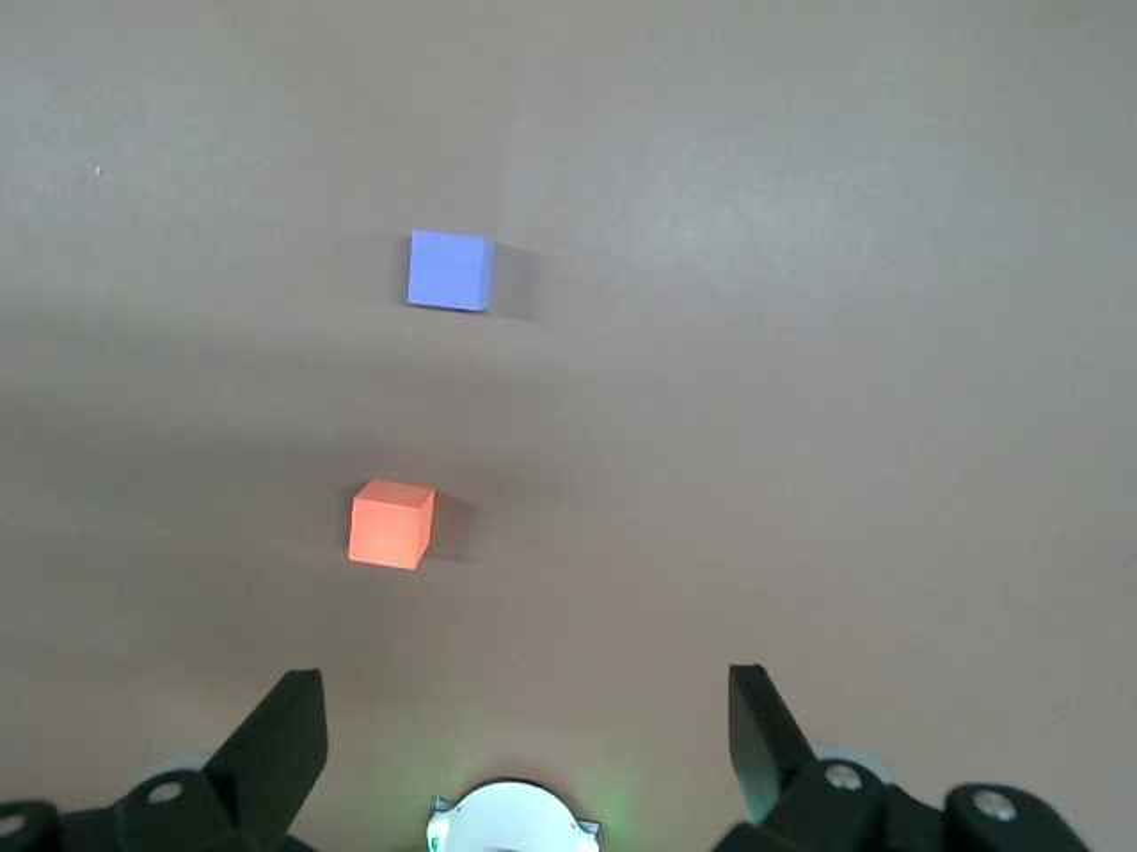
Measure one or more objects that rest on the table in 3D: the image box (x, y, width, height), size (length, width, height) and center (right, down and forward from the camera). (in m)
1. orange cube: [348, 479, 87, 91]; [0.070, 0.069, 0.060]; [-0.160, 0.087, 0.651] m

